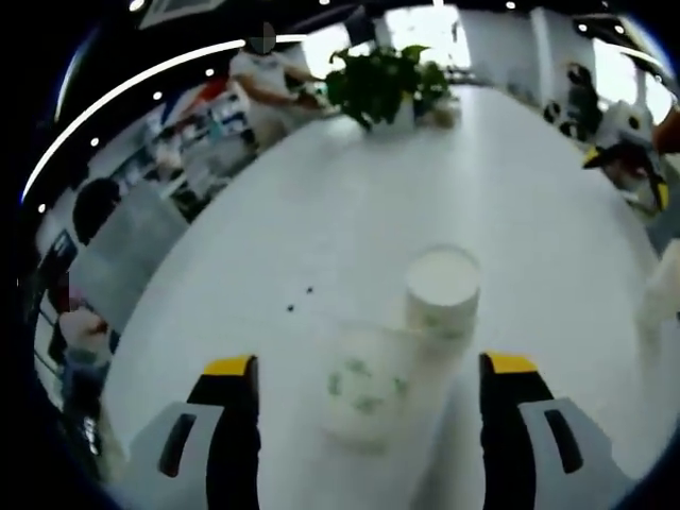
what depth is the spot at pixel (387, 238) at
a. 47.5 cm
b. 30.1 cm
b.
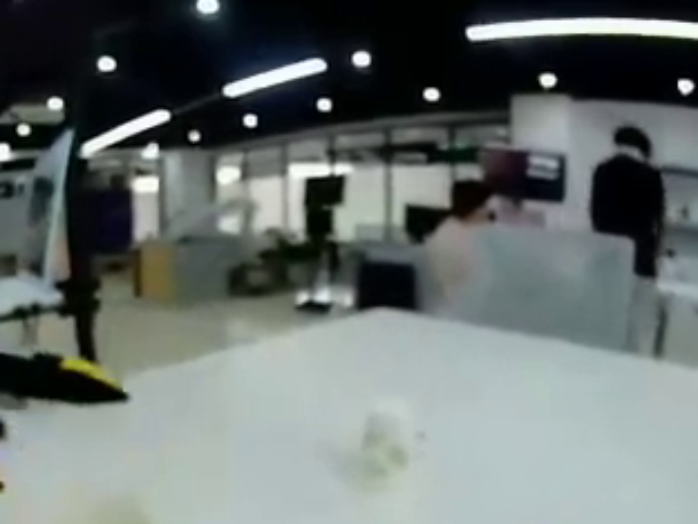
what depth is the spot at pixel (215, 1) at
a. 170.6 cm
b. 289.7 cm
b.
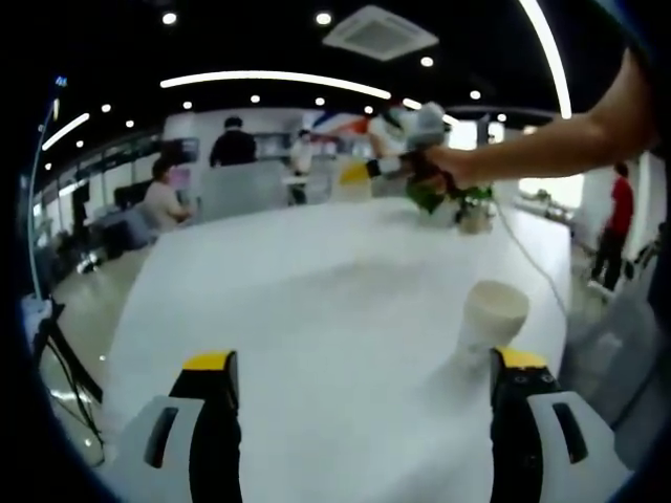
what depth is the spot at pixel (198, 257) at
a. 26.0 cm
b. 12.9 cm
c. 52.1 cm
c.
